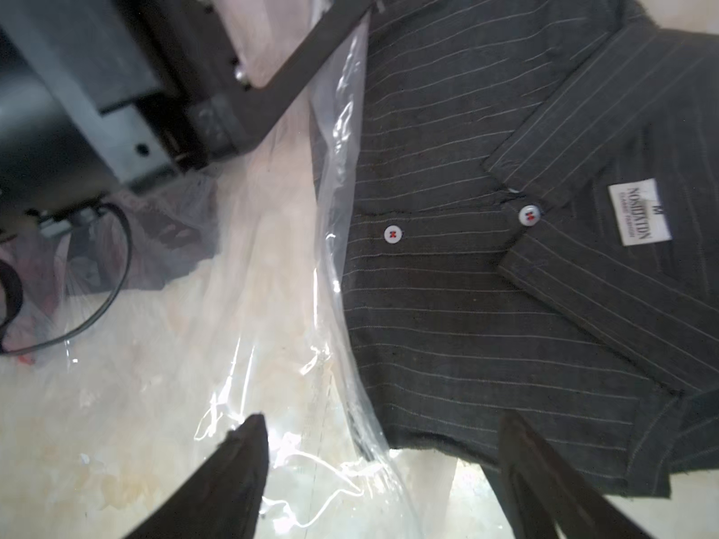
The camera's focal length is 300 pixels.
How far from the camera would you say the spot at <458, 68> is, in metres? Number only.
0.193
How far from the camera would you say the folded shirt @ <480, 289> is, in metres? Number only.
0.177
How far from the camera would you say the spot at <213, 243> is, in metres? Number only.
0.287
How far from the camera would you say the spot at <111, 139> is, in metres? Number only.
0.081
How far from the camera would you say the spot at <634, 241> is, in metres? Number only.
0.148
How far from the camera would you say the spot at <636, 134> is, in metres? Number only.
0.151
